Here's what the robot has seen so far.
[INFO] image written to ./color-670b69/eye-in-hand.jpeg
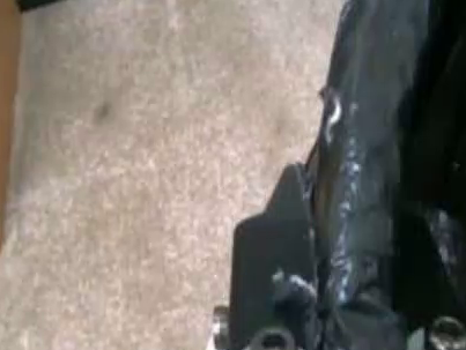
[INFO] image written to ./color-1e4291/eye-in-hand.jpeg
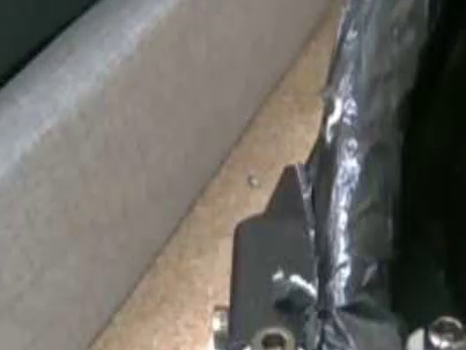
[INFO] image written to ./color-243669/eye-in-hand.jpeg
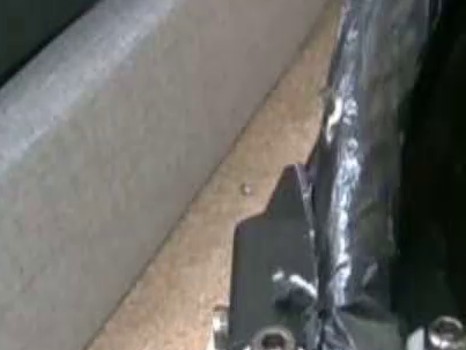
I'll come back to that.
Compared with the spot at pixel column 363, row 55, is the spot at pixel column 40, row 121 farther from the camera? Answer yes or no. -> Yes
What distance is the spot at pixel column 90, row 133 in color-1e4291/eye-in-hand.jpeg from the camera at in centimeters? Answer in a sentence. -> The spot at pixel column 90, row 133 in color-1e4291/eye-in-hand.jpeg appears at a camera distance of 38.2 cm.
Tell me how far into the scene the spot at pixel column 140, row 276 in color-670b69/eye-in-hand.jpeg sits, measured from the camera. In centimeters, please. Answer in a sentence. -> The range from the camera to the spot at pixel column 140, row 276 in color-670b69/eye-in-hand.jpeg is 46.4 cm.
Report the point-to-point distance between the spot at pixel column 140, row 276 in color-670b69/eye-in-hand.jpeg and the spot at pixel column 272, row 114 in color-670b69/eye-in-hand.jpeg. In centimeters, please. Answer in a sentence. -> Measured point to point, the spot at pixel column 140, row 276 in color-670b69/eye-in-hand.jpeg and the spot at pixel column 272, row 114 in color-670b69/eye-in-hand.jpeg are 17.9 cm apart.
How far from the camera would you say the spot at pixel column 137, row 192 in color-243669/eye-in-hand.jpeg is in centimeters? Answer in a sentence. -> The spot at pixel column 137, row 192 in color-243669/eye-in-hand.jpeg appears at a camera distance of 44.7 cm.
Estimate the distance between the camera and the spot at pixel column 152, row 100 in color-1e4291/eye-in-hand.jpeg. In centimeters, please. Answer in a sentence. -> The distance from the camera to the spot at pixel column 152, row 100 in color-1e4291/eye-in-hand.jpeg is 42.2 cm.
